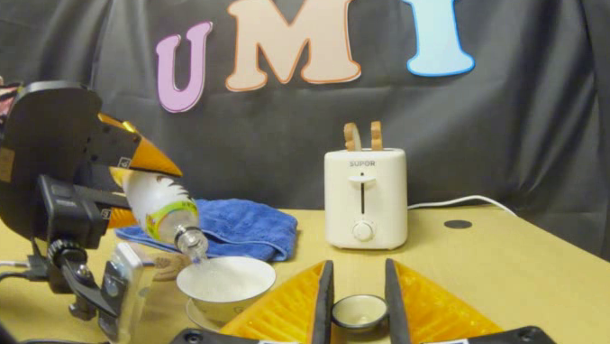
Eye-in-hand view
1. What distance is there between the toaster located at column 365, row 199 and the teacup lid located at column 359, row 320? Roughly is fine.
0.35 meters
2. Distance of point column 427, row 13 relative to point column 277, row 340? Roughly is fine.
0.87 meters
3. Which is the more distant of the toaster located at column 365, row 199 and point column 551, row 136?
point column 551, row 136
